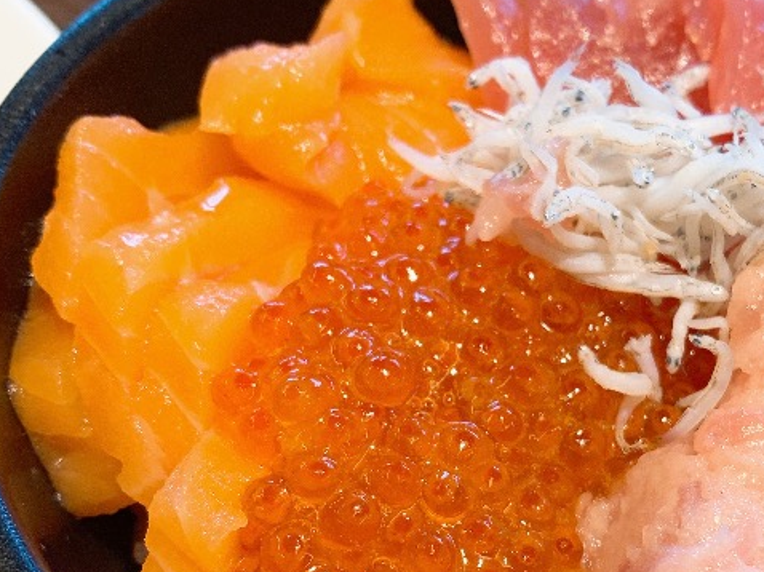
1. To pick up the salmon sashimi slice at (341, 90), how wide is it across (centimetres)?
2.9 centimetres.
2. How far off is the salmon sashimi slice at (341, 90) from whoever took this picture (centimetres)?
22.2 centimetres.
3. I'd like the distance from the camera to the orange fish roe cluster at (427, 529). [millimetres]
191 millimetres.
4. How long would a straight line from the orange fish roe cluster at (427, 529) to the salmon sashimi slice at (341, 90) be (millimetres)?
63 millimetres.
